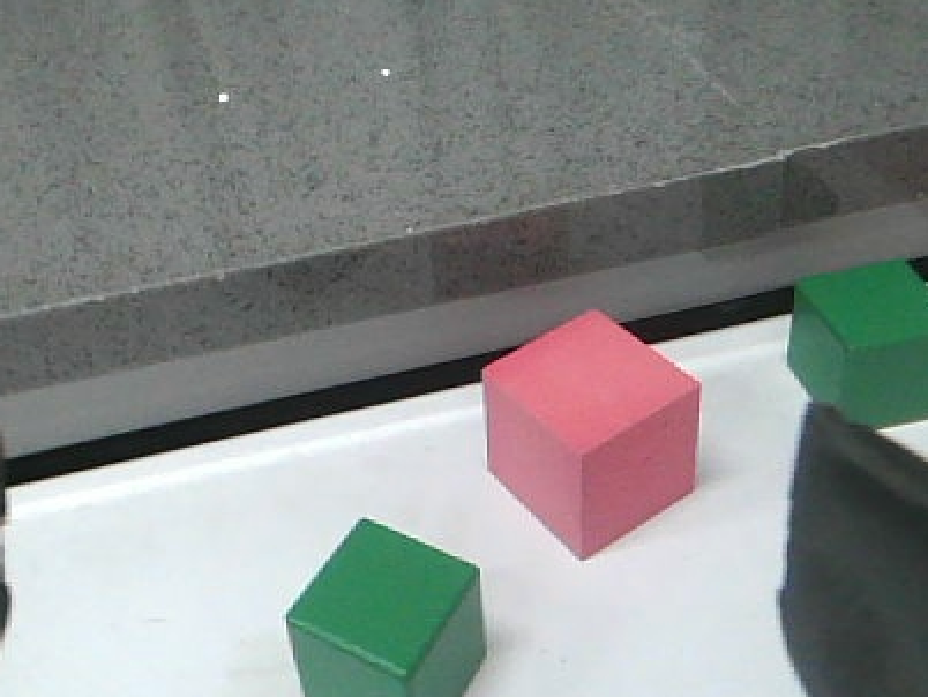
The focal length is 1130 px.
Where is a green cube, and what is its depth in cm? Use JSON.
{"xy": [384, 626], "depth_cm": 37.1}
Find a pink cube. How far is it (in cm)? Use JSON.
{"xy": [589, 411], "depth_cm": 42.6}
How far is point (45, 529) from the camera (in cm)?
48.7
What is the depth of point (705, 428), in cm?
49.2
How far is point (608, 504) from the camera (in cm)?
43.3
